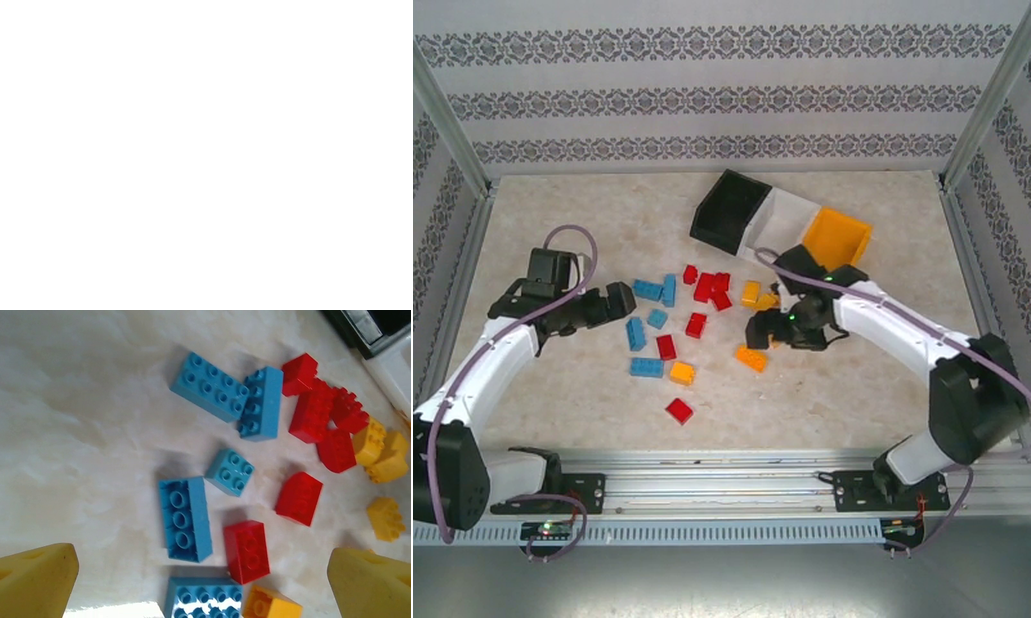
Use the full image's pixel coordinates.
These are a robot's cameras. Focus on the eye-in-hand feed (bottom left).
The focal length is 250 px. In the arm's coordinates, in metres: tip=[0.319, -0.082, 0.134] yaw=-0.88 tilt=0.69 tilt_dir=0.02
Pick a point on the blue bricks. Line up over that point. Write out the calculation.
Blue bricks: pixel (186, 525)
Spot straight below the gripper: (133, 517)
Gap right in the picture ≈ 0.034 m
Gap up in the picture ≈ -0.004 m
Picture right, in the arm's axes = (cos(yaw), sin(yaw)) = (cos(-0.88), sin(-0.88)) = (0.637, -0.771)
Picture up, in the arm's axes = (-sin(yaw), cos(yaw)) = (0.771, 0.637)
Move = gap right × picture right + gap up × picture up = 0.034 × (0.637, -0.771) + (-0.004) × (0.771, 0.637) = (0.019, -0.029) m
Goal = tip + move = (0.319, -0.082) + (0.019, -0.029) = (0.338, -0.111) m
Length of the move = √(0.019² + (-0.029)²) = 0.035 m
Lined up to begin with (within 0.02 m)? 0.035 ≥ 0.02, so no
